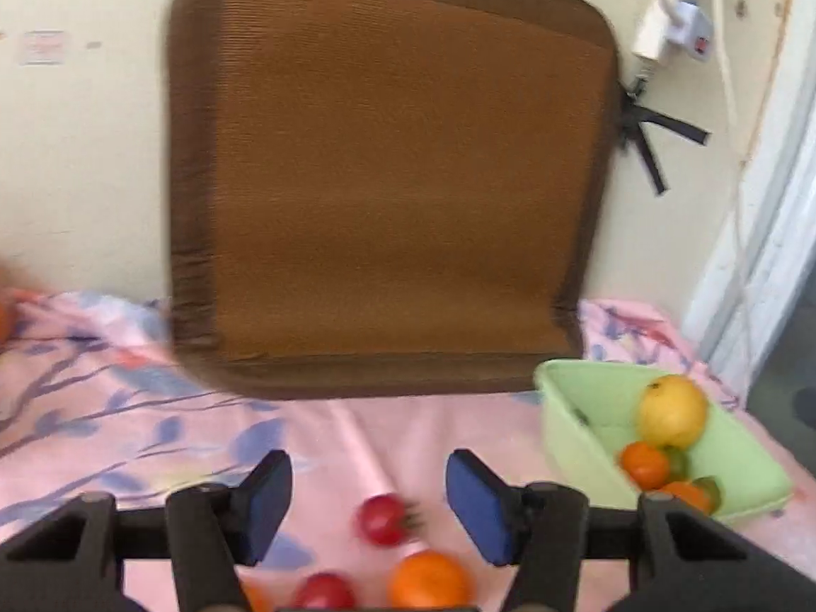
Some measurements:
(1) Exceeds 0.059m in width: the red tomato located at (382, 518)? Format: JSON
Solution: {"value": false}
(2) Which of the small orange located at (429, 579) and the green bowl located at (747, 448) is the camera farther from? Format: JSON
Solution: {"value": "green bowl"}
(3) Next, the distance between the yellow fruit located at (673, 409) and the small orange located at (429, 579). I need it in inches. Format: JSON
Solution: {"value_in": 9.9}
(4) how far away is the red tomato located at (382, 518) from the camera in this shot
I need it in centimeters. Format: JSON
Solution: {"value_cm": 25.0}
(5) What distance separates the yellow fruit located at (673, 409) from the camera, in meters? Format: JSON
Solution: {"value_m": 0.355}
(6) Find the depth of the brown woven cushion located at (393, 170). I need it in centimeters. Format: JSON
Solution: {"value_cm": 39.5}
